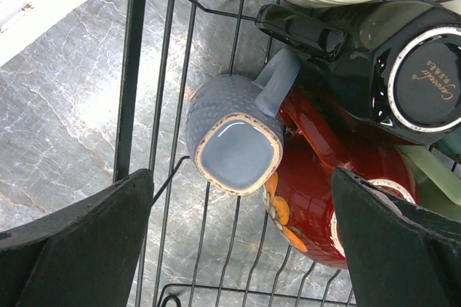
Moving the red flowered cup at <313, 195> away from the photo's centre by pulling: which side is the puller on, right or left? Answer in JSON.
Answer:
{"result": "right"}
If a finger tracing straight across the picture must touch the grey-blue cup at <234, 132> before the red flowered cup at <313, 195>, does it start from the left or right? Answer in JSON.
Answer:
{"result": "left"}
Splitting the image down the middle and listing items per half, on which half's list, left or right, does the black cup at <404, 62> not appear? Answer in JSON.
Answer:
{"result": "left"}
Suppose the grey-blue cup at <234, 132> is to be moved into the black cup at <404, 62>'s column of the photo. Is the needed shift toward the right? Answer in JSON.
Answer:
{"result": "yes"}
